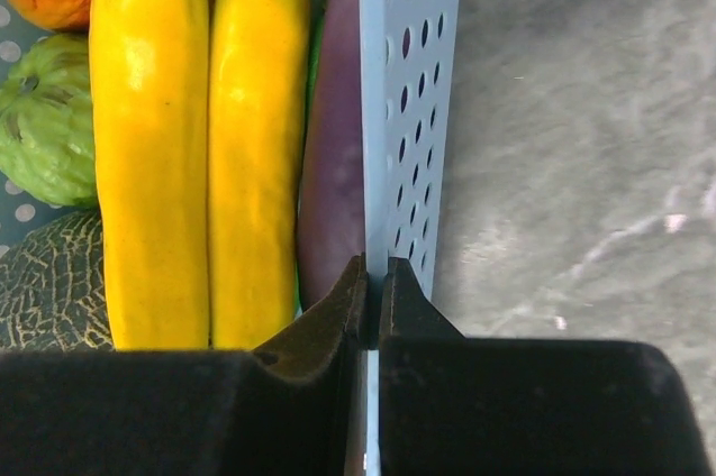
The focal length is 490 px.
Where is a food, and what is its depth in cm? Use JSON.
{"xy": [37, 122], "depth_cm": 17.9}
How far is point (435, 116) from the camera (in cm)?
17.5
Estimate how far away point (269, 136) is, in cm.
16.2
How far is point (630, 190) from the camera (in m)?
0.215
